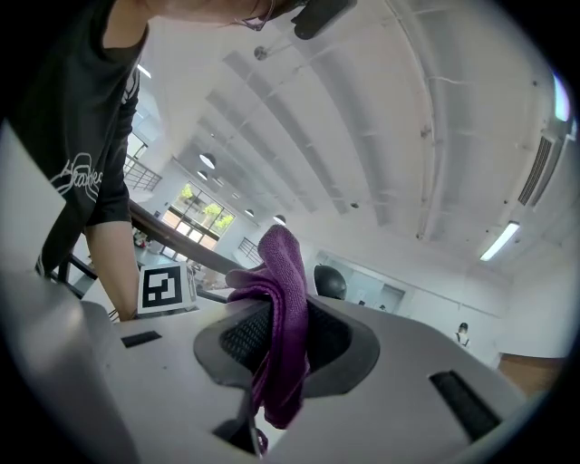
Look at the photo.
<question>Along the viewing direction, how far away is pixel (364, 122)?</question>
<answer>1.83 metres</answer>
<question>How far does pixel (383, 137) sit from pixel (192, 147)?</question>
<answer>6.79 metres</answer>
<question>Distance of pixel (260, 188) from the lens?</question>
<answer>5.92 metres</answer>
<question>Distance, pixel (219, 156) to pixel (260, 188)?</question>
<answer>2.19 metres</answer>
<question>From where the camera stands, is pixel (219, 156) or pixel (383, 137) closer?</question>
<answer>pixel (383, 137)</answer>
